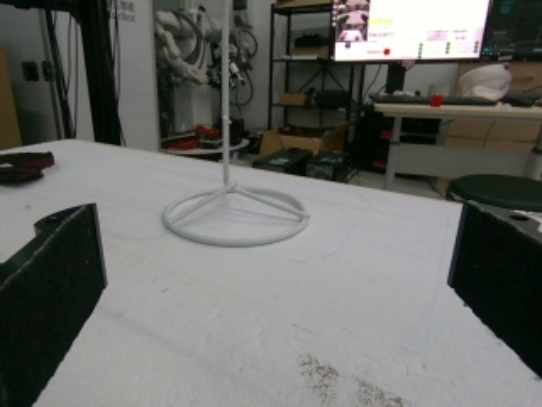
Work out how far the surface at [182, 124] is from the camera's viewpoint.
A) 3.46 m B) 1.08 m C) 1.93 m D) 0.60 m
=> A
Work out how far the surface at [280, 31] is from the camera's viewpoint.
A) 1.61 m B) 0.74 m C) 3.50 m
=> C
Work out how far the surface at [298, 189] is from the camera's viewpoint.
A) 0.90 m B) 0.43 m C) 0.10 m D) 0.21 m
=> B
Work out how far the surface at [466, 251] is from the camera's viewpoint.
A) 0.05 m B) 0.13 m C) 0.08 m
=> C
Work out how far the surface at [94, 72] is from the camera's viewpoint.
A) 1.38 m B) 2.45 m
=> A
Work out how far the surface at [292, 177] is from the camera's viewpoint.
A) 0.48 m B) 1.15 m C) 0.74 m
=> A
